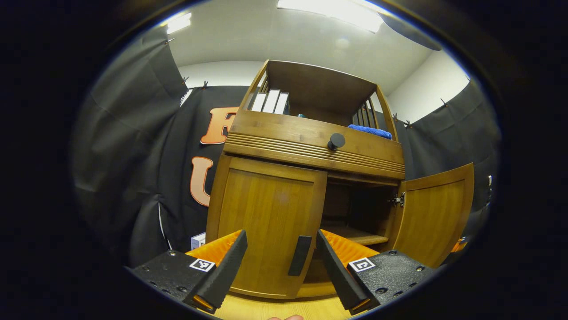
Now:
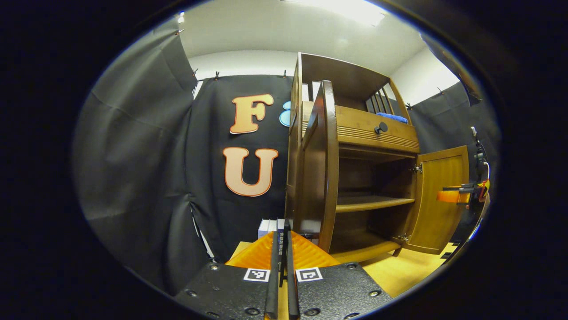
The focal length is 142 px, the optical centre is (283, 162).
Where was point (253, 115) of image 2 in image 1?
[224, 127]
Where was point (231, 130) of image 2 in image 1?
[202, 140]
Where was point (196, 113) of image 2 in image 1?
[179, 120]
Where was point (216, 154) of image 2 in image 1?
[187, 162]
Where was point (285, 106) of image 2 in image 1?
hidden
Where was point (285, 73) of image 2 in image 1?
hidden
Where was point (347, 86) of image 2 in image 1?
[324, 96]
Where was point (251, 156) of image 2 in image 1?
[214, 167]
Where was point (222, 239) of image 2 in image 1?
[185, 242]
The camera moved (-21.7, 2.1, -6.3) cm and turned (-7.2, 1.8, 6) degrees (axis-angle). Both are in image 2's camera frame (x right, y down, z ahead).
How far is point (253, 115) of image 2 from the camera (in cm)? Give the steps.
In image 1: (224, 127)
Lens distortion: too large to triangulate
Depth by eye ≈ 78.9 cm
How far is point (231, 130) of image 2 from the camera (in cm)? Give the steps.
In image 1: (202, 140)
Lens distortion: too large to triangulate
Depth by eye ≈ 77.1 cm
